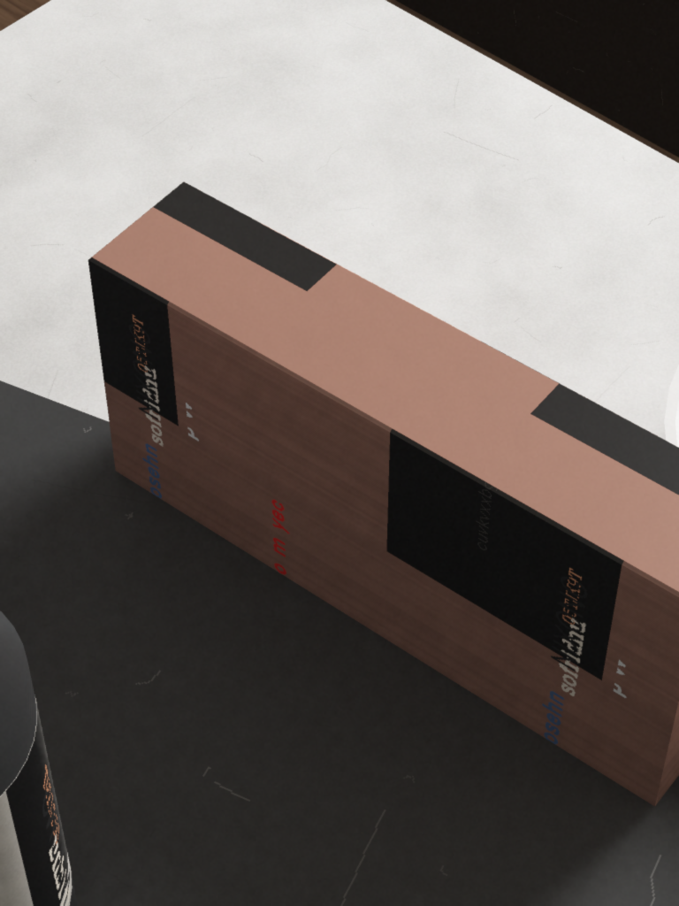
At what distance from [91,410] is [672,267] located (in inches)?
7.58

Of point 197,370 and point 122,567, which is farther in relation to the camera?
point 122,567

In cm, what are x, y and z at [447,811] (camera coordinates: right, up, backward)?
(2.8, -9.2, -52.1)

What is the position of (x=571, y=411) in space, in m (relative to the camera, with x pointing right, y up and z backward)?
(0.057, 0.010, -0.493)

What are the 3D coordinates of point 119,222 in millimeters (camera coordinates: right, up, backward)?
(-72, 76, -666)

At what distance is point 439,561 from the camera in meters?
0.512

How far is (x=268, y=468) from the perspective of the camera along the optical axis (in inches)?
21.17

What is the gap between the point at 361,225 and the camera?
665 millimetres

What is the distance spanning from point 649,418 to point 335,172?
0.479ft

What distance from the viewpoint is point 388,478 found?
1.651 ft

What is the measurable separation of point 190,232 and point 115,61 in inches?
8.11

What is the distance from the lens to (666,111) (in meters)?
1.837

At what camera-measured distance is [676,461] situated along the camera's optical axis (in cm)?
48.3

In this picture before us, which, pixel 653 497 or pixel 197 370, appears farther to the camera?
pixel 197 370

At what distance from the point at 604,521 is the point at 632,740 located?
0.068 meters

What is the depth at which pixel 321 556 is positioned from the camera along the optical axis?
1.802 feet

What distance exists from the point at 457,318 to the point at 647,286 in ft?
0.207

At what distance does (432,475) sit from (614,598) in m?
0.053

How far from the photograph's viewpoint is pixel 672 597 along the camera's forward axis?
0.459m

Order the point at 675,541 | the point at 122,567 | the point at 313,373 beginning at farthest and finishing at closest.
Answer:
1. the point at 122,567
2. the point at 313,373
3. the point at 675,541

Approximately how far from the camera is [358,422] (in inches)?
19.54

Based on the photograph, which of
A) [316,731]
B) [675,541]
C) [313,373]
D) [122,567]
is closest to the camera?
[675,541]

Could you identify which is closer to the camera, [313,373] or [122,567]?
[313,373]
